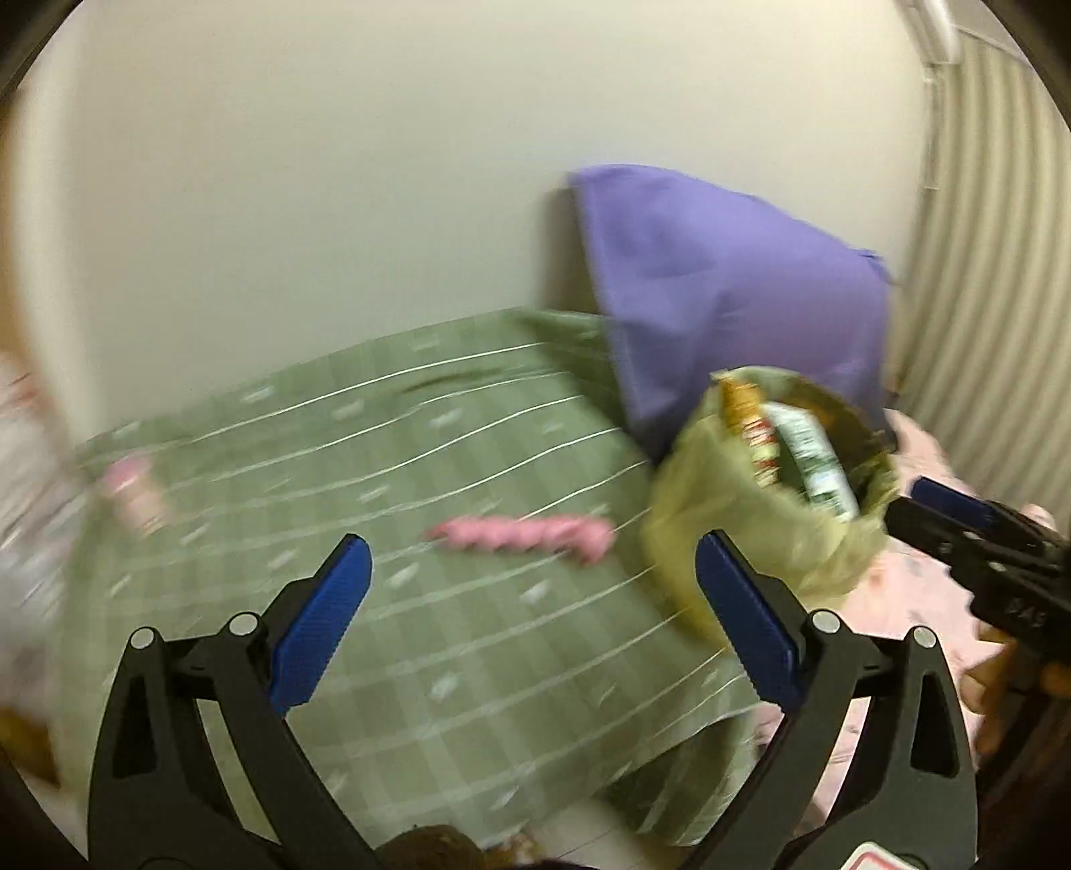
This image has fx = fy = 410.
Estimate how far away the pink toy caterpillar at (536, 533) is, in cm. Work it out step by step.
Actual size ≈ 14.1 cm
Opposite edges: (441, 523), (612, 542)
Apparent size = sqrt((612 - 441)^2 + (542 - 523)^2) = 172 px
Distance = focal length * actual size / apparent size = 410 * 14.1 / 172 = 33.6 cm
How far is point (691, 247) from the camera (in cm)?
41.2
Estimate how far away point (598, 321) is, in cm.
42.6
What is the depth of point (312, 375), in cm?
38.0
